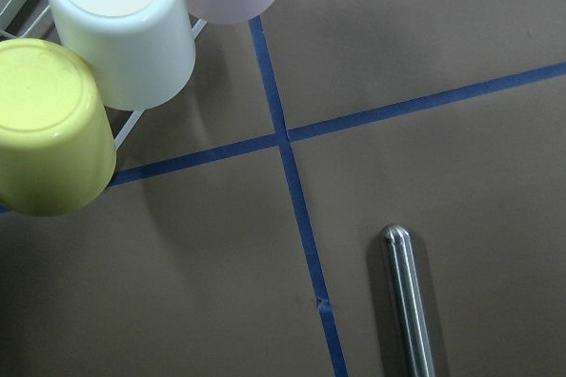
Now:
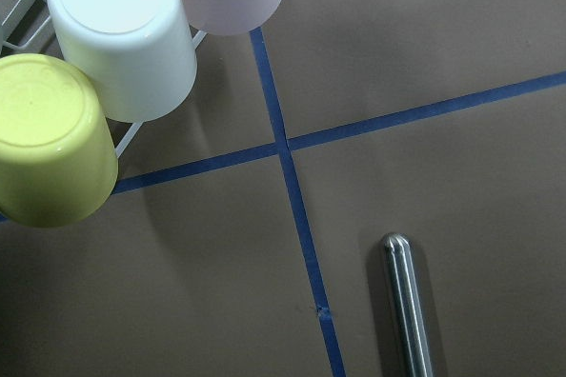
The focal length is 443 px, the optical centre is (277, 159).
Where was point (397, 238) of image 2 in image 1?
[398, 229]
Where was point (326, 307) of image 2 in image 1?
[326, 300]
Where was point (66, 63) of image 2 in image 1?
[63, 48]
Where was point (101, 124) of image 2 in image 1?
[99, 110]
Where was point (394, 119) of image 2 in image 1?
[395, 110]
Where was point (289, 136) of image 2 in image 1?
[288, 127]
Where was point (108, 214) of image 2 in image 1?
[106, 206]
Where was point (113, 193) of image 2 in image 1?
[112, 185]
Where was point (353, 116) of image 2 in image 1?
[354, 107]
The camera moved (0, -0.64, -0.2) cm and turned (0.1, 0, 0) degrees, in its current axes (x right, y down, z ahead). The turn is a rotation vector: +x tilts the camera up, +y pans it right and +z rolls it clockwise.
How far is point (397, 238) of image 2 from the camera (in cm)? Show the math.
In image 1: (398, 229)
Lens distortion: small
Without the rotation = (398, 229) rotated by (-0.1, 0, 0) degrees = (398, 230)
Disparity in y = 230 − 238 = -8 px, too small to triangulate
Depth by eye ≈ 33.2 cm
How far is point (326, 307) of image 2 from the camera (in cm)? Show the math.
In image 1: (326, 300)
Lens distortion: small
Without the rotation = (326, 300) rotated by (-0.1, 0, 0) degrees = (326, 301)
Disparity in y = 301 − 307 = -6 px, too small to triangulate
Depth by eye ≈ 34.6 cm
